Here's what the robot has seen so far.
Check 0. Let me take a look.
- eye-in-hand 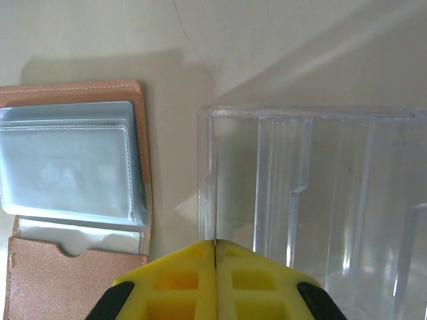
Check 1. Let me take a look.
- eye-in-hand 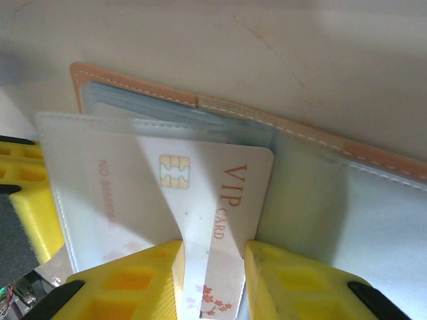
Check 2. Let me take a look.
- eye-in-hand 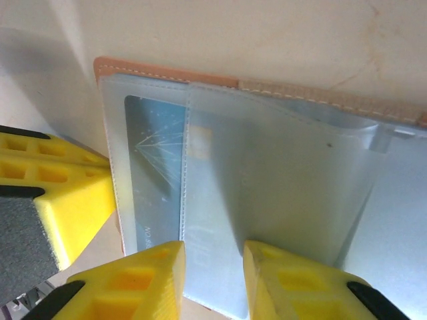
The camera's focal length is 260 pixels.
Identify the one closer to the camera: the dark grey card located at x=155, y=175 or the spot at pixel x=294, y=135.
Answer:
spot at pixel x=294, y=135
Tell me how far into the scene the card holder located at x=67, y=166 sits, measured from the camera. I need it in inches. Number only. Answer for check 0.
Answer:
5.9
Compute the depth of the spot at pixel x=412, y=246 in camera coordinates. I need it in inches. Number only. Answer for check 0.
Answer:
4.5
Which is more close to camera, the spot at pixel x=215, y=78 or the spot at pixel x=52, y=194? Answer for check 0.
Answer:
spot at pixel x=215, y=78
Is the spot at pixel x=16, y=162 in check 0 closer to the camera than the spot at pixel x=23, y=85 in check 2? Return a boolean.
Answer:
false
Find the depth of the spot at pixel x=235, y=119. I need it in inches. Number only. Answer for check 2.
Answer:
3.0
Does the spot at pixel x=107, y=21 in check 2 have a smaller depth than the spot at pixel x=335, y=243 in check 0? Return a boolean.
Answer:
true
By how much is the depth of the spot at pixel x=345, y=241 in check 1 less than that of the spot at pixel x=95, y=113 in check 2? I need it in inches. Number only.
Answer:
1.5
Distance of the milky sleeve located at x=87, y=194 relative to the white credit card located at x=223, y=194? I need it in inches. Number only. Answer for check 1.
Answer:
2.0
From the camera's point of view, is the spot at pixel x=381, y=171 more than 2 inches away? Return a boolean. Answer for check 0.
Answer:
true
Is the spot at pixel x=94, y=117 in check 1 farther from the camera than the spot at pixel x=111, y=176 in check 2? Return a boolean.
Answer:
false
